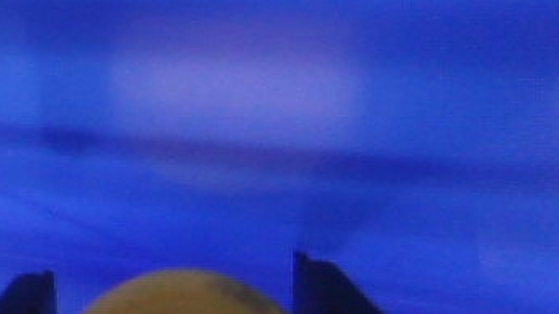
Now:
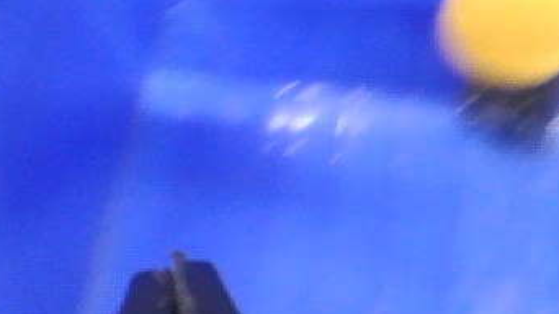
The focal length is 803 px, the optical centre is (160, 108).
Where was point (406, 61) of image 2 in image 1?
out of view
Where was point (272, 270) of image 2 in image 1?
out of view
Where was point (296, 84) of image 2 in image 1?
out of view
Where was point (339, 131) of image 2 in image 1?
out of view
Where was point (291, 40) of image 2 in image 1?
out of view
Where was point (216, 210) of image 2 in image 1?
out of view
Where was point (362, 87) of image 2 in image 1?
out of view
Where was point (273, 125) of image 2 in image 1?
out of view
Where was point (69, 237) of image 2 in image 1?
out of view
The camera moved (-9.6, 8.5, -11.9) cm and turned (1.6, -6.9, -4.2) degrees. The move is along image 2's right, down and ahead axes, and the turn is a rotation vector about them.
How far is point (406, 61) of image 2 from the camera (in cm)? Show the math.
Match in image 1: out of view, so can't triangulate
Depth: about 32.2 cm
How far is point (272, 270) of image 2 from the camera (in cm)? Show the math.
Match in image 1: out of view, so can't triangulate
Depth: about 31.5 cm
